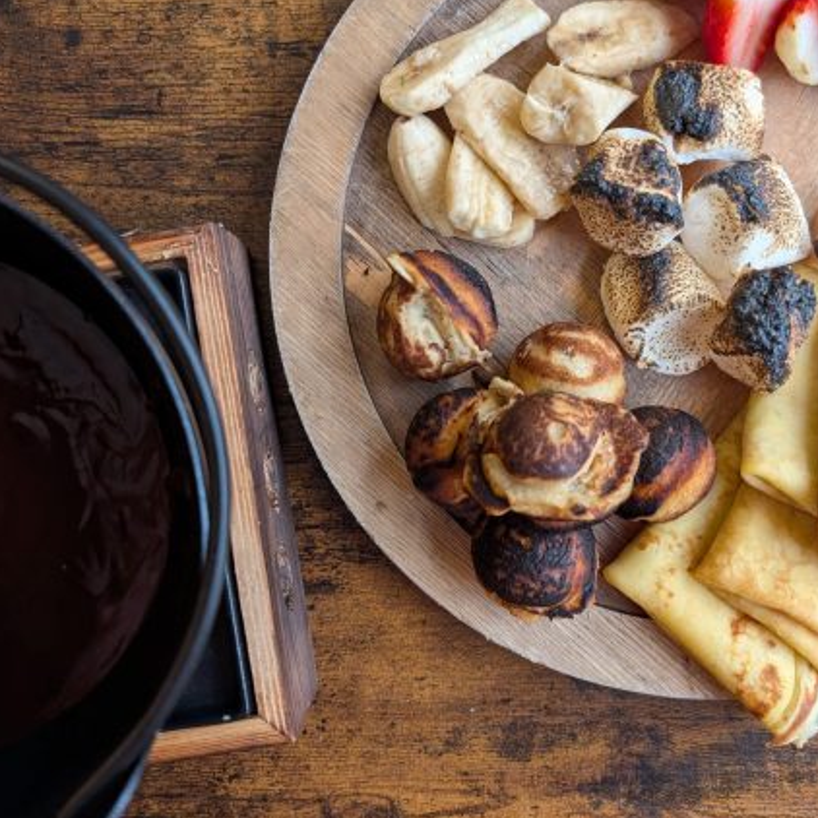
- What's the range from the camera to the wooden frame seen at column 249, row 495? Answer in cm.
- about 45.3 centimetres
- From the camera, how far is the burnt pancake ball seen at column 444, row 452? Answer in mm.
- about 461 millimetres
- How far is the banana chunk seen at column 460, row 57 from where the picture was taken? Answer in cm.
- about 47.3 centimetres
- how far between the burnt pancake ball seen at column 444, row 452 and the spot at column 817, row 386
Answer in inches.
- about 4.4 inches
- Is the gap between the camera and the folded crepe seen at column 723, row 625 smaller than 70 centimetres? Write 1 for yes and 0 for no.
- 1
